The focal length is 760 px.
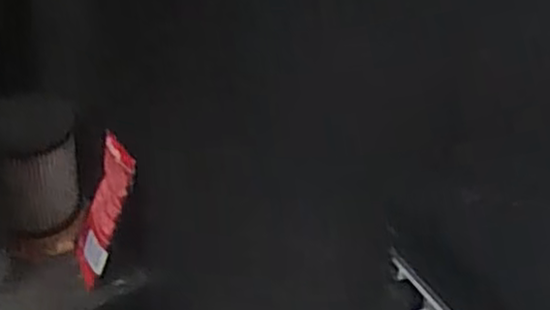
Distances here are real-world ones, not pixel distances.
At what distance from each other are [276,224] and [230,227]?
4.9cm

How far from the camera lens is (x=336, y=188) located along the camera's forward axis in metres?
0.66

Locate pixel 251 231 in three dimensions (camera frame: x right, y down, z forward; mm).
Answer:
(-24, 76, 760)

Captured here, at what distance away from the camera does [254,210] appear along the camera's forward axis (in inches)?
28.73

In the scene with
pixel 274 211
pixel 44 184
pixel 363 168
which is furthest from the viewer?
pixel 44 184

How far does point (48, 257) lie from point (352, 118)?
1.436 feet

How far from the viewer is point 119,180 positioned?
0.74 metres

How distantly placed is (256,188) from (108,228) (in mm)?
167

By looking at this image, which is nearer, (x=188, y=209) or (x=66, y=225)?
(x=188, y=209)

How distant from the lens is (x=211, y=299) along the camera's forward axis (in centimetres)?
83.6

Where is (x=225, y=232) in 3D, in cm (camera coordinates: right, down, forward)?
(-5.1, 7.9, 77.6)

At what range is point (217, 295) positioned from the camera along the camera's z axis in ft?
2.73

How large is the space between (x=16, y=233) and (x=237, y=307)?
25.4 centimetres

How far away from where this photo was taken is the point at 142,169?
2.472 feet

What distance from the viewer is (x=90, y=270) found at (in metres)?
0.78

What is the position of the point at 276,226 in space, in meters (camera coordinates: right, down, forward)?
(0.001, 0.071, 0.753)

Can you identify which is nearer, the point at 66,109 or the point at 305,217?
the point at 305,217

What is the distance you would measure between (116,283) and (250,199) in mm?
187

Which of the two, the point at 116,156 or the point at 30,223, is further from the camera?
the point at 30,223

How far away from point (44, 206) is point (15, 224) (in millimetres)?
36

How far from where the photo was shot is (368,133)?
0.55 metres

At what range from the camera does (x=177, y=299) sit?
83.7cm

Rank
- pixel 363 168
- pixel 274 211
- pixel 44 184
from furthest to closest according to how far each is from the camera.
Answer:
1. pixel 44 184
2. pixel 274 211
3. pixel 363 168
